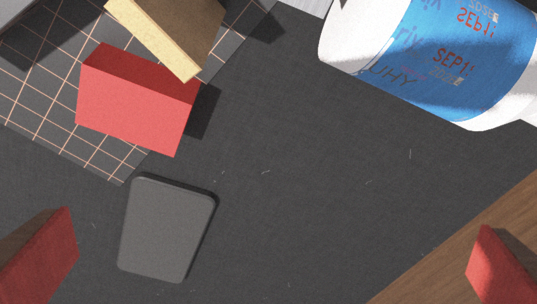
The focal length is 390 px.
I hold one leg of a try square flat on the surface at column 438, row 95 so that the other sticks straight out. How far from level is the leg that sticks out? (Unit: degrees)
65
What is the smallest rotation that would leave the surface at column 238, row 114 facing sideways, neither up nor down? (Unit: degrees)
90
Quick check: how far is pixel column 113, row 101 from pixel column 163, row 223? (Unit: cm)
14.9
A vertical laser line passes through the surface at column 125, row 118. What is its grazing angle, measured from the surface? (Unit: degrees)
90
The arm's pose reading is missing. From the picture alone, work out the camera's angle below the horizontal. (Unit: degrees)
49
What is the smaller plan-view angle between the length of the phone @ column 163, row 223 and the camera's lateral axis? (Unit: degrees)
70
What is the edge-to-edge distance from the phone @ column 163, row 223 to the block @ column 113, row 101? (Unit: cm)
5.6
